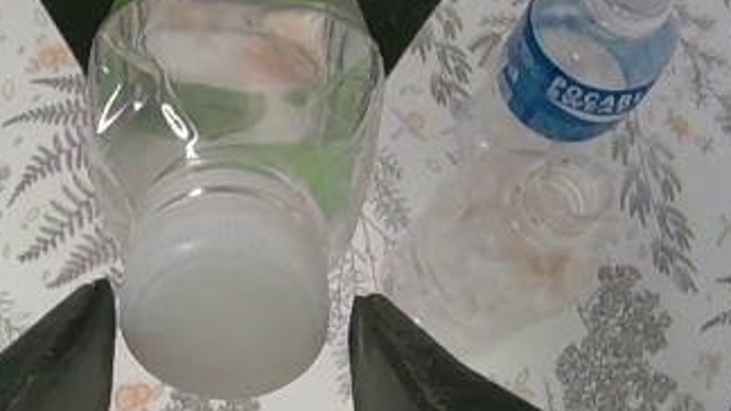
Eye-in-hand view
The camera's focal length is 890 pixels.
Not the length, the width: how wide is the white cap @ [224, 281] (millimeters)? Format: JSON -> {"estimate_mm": 31}
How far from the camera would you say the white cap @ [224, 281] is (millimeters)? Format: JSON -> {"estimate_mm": 130}
